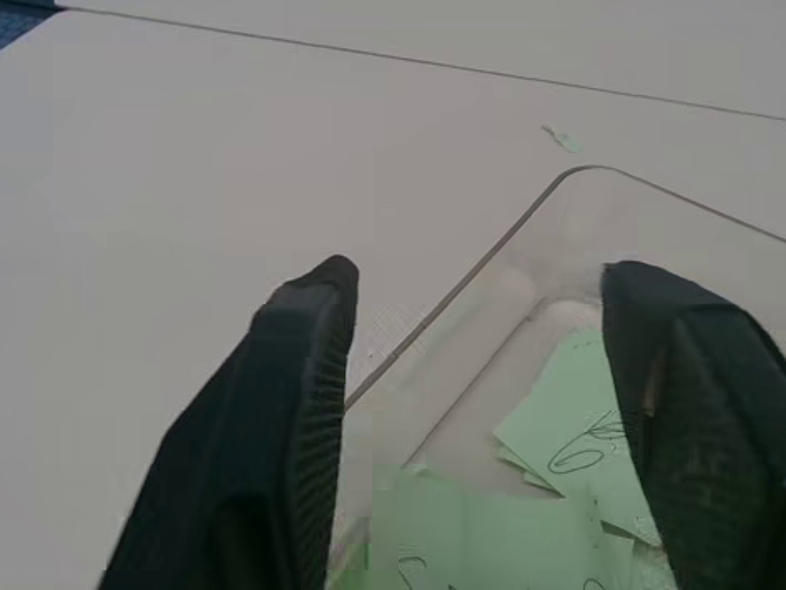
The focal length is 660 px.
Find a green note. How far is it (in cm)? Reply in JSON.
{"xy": [456, 552], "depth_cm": 16.3}
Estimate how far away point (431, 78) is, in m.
0.338
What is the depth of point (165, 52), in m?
0.358
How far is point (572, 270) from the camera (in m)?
0.238
